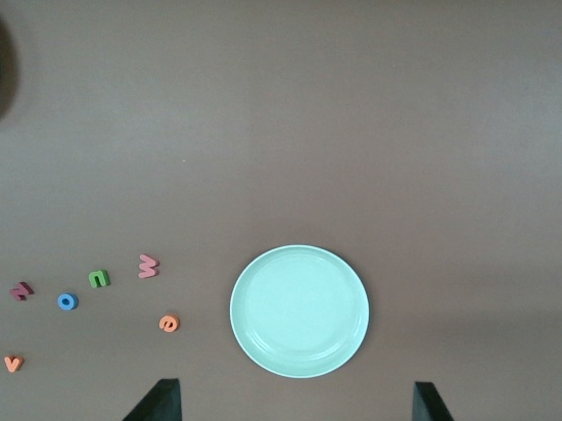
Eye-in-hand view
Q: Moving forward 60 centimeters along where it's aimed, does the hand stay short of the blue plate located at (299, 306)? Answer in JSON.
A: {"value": false}
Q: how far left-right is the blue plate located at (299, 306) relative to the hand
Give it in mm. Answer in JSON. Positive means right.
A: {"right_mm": -24}
